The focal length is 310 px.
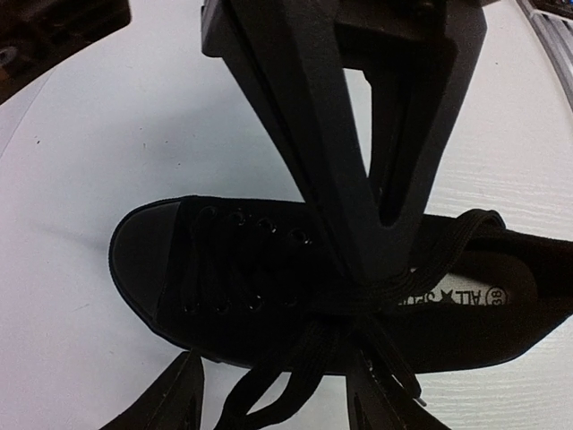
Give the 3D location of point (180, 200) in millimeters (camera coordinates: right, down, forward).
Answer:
(-55, -5, 166)

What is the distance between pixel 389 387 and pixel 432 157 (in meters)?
0.06

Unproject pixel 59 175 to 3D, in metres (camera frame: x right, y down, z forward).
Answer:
(-0.233, -0.036, 0.265)

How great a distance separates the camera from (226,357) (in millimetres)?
135

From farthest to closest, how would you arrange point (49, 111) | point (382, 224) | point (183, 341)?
1. point (49, 111)
2. point (183, 341)
3. point (382, 224)

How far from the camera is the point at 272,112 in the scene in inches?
2.55

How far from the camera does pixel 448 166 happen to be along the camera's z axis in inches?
7.01

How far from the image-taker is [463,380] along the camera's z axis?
0.13 m

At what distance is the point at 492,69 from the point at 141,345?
0.35 meters

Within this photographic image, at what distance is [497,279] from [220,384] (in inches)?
6.29

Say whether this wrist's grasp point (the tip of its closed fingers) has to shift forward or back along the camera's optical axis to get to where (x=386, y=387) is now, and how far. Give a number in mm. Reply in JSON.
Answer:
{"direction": "back", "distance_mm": 27}

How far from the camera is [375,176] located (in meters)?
0.08

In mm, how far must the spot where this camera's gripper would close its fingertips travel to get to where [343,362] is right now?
39

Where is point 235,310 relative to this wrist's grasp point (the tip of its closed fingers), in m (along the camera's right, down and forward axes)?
(-0.021, -0.005, 0.041)

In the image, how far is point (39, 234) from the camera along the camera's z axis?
0.782ft

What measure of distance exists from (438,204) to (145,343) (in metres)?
0.21

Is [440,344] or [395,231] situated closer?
[395,231]

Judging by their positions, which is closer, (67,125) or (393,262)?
(393,262)

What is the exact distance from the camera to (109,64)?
332 millimetres

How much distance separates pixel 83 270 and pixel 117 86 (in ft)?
0.71

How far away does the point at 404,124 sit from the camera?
0.07m

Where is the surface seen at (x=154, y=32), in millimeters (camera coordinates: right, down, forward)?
(-167, -236, 338)

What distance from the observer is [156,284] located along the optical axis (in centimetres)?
14.6

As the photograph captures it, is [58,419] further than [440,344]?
Yes

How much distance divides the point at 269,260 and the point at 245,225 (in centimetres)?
2.2

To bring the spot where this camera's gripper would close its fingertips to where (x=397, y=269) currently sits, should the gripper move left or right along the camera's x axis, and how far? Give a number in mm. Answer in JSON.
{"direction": "right", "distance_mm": 32}

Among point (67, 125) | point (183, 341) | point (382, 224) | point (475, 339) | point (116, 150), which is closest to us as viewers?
point (382, 224)
